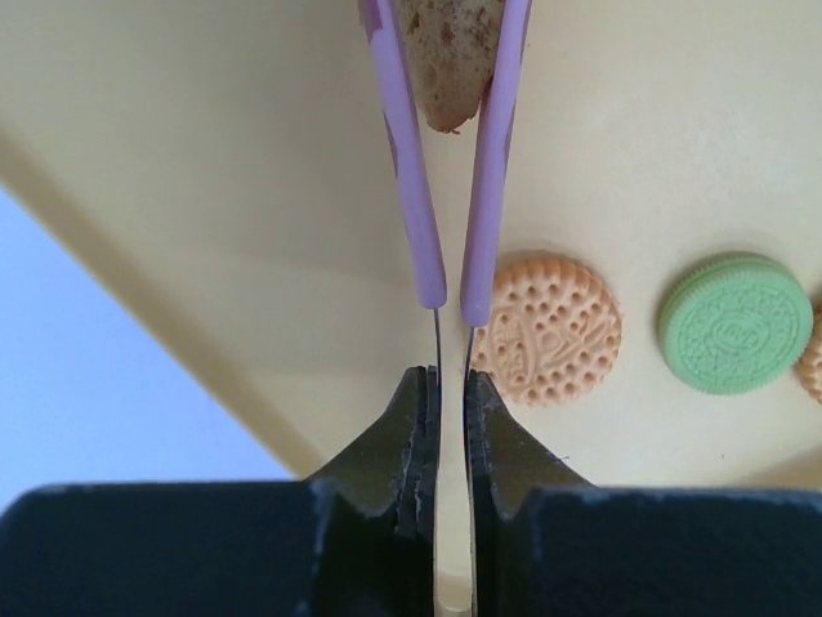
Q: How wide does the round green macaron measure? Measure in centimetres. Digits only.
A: 4.5
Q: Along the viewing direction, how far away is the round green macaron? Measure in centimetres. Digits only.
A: 16.9
